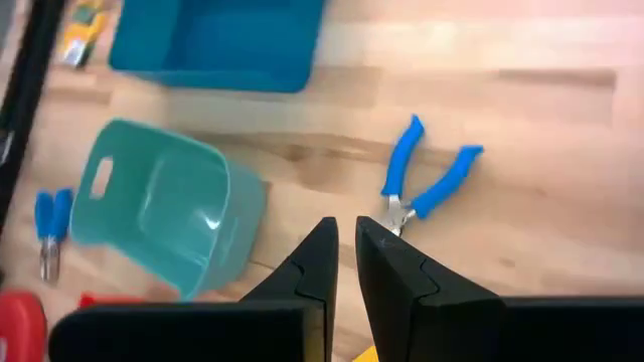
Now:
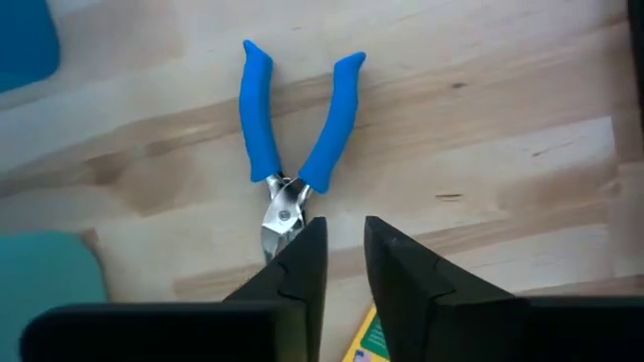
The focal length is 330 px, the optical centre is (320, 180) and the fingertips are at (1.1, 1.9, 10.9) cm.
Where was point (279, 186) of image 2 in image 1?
[396, 204]
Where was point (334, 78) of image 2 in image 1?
[457, 155]
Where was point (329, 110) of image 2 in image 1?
[446, 172]
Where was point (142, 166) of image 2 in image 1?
[318, 159]
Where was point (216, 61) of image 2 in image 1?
[390, 119]
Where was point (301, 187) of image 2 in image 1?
[409, 210]
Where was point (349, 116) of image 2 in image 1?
[457, 181]
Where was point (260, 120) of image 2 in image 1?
[401, 162]
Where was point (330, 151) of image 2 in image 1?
[436, 197]
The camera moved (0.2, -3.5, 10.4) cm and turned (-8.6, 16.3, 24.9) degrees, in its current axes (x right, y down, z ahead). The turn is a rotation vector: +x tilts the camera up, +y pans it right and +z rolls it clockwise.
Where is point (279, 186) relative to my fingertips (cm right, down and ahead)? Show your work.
Same point in image 1: (396, 204)
Lens distortion: small
Without the rotation = (396, 204) rotated by (8.6, -16.3, -24.9) degrees = (296, 142)
Disparity in y = 142 - 186 = -44 px
Pixels from centre = 142 - 180 = -38 px
Depth = (focal length · move down - pixels from centre · move ahead) / disparity = (330 · (-3.5) - (-38) · 10.4) / (-44) = (-1155 - (-395.2)) / (-44) = -759.8 / (-44) = 17.3 cm
Right of the camera = (x - centre x) · depth / focal length = (279 - 320) · 17.3 / 330 = -2.1 cm
Down from the camera = (y - centre y) · depth / focal length = (186 - 180) · 17.3 / 330 = 0.3 cm
From the fingertips = (right, down, depth) - fingertips = (-2.1, 0.3, 17.3) - (1.1, 1.9, 10.9) = (-3.2, -1.6, 6.4) cm
Would closing now pinch that exact spot? no
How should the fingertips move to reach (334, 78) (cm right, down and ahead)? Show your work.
Same point in image 1: (457, 155)
Lens distortion: small
Without the rotation = (457, 155) rotated by (8.6, -16.3, -24.9) degrees = (329, 74)
Disparity in x = 329 - 334 = -5 px, too small to triangulate
Depth by eye ≈ 17.2 cm
Right of the camera = (x - centre x) · depth / focal length = (334 - 320) · 17.2 / 330 = 0.7 cm
Down from the camera = (y - centre y) · depth / focal length = (78 - 180) · 17.2 / 330 = -5.3 cm
From the fingertips = (right, down, depth) - fingertips = (0.7, -5.3, 17.2) - (1.1, 1.9, 10.9) = (-0.4, -7.2, 6.3) cm
Would closing now pinch that exact spot? no
